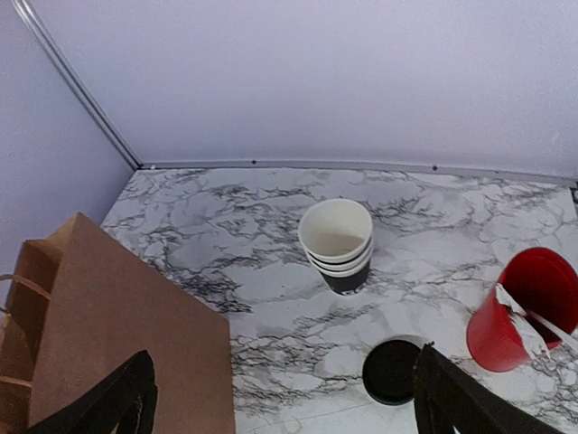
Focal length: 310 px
<question>Which way should the bag seen at (111, 309) slide to get farther from the centre of the photo, right or left?</question>
<answer>Left.</answer>
<question>With x counting up from the image's left edge, would assigning the black white-rimmed cup seen at (336, 228)'s x to the red cup seen at (540, 280) by mistake give an x that is too large or too small?</question>
<answer>Too small.</answer>
<question>In the camera image, which side of the red cup seen at (540, 280), left or right, is the one farther from the gripper?</question>
<answer>Right.</answer>
<question>In the camera image, if the gripper moves a little to the right, is it moving away from or toward the black white-rimmed cup seen at (336, 228)?</question>
<answer>Toward.</answer>
